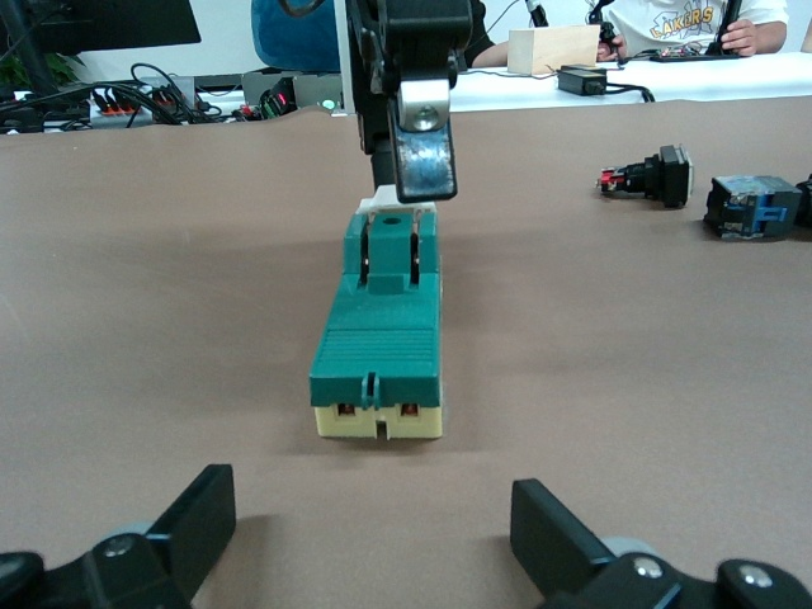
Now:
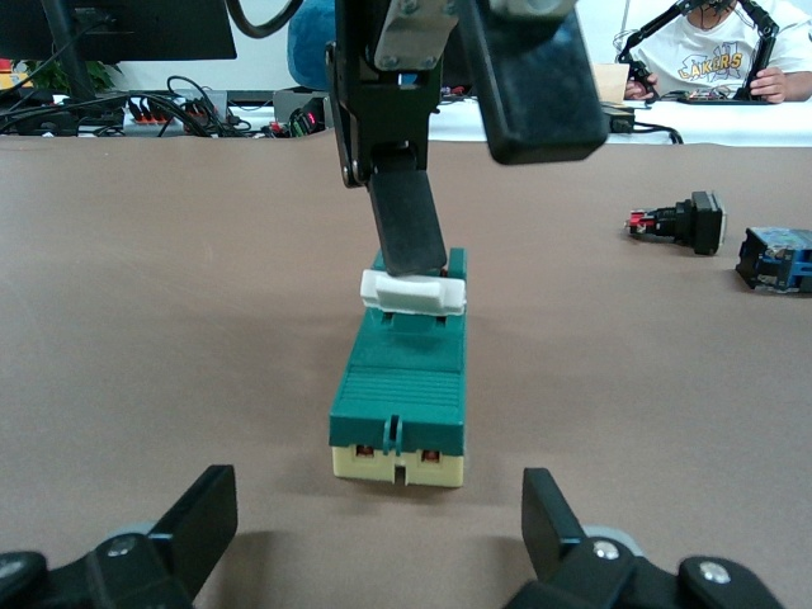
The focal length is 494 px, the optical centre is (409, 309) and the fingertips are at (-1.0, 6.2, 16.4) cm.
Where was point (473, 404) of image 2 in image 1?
[448, 357]
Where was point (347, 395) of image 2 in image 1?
[325, 357]
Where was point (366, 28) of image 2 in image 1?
out of view
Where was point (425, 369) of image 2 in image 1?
[400, 328]
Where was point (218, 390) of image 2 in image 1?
[203, 366]
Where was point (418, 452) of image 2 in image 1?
[396, 406]
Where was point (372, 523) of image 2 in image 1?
[357, 476]
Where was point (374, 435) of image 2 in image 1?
[353, 393]
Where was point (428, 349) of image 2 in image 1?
[402, 309]
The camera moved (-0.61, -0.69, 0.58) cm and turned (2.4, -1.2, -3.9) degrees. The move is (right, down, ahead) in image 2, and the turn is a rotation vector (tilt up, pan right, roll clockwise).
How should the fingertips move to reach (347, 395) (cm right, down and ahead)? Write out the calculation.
Match in image 1: (325, 357)
Lens distortion: small
With the camera's turn undone = (325, 357) rotated by (-2.4, 1.2, 3.9) degrees = (331, 372)
Parallax in y = 372 - 395 = -23 px
Pixels from centre = 372 - 309 = 63 px
Depth = (focal length · move down - pixels from centre · move ahead) / parallax = (494 · (-0.69) - 63 · 0.58) / (-23) = (-340.86 - 36.54) / (-23) = -377.4 / (-23) = 16.4 cm
Right of the camera = (x - centre x) · depth / focal length = (347 - 409) · 16.4 / 494 = -2.1 cm
Down from the camera = (y - centre y) · depth / focal length = (395 - 309) · 16.4 / 494 = 2.9 cm
From the fingertips = (right, down, depth) - fingertips = (-2.1, 2.9, 16.4) - (-1.0, 6.2, 16.4) = (-1.1, -3.3, 0.0) cm
Between the fingers? no
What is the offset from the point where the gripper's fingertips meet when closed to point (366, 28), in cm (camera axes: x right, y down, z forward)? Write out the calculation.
Match in image 1: out of view, so can't triangulate
Depth ≈ 16.9 cm
Right of the camera = (x - centre x) · depth / focal length = (366 - 409) · 16.9 / 494 = -1.5 cm
Down from the camera = (y - centre y) · depth / focal length = (28 - 309) · 16.9 / 494 = -9.6 cm
From the fingertips = (right, down, depth) - fingertips = (-1.5, -9.6, 16.9) - (-1.0, 6.2, 16.4) = (-0.5, -15.8, 0.5) cm
Between the fingers? no
